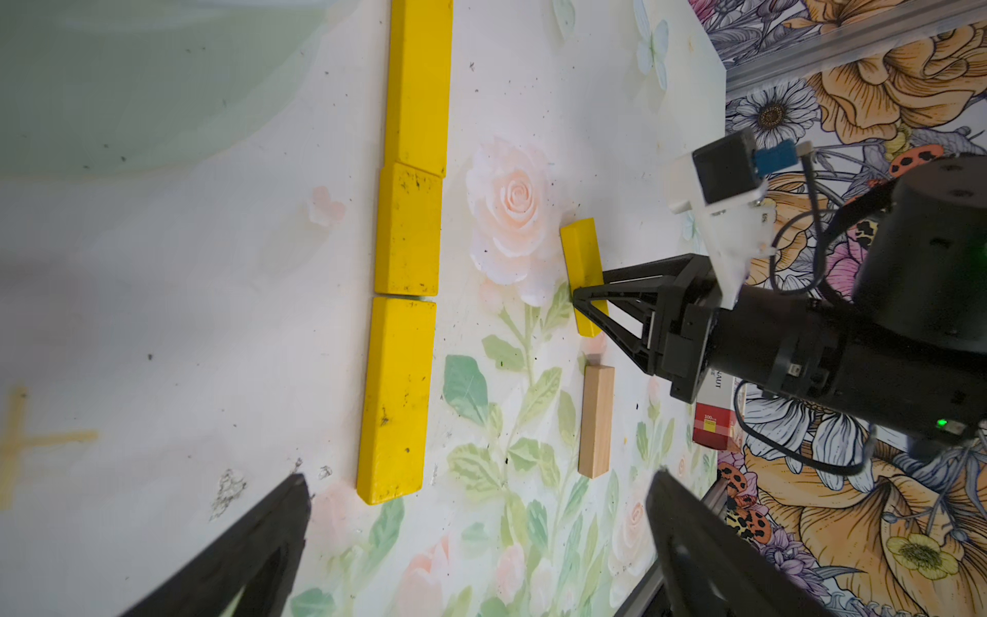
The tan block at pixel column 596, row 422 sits 224 mm from the gripper's fingertips.
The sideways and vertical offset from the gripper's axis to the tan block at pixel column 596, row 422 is 96 mm to the right and 131 mm down.
